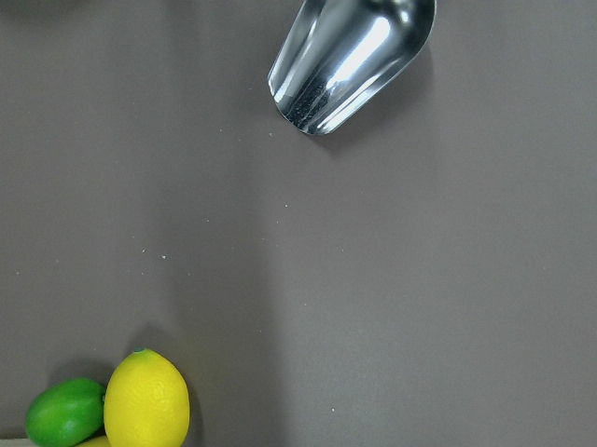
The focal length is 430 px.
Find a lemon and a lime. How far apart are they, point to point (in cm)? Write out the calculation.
Lemon: at (145, 407), depth ~ 33.2 cm
Lime: at (65, 414), depth ~ 34.9 cm
Difference in the image plane ~ 7.3 cm
Depth difference = 34.9 - 33.2 = 1.7 cm
Distance = sqrt(difference in the image plane**2 + depth difference**2) = sqrt(7.3**2 + 1.7**2) = 7.5 cm
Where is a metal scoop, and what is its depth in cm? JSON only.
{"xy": [347, 47], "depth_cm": 34.5}
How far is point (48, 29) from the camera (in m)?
0.39
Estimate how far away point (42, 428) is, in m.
0.34
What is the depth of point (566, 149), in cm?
35.7
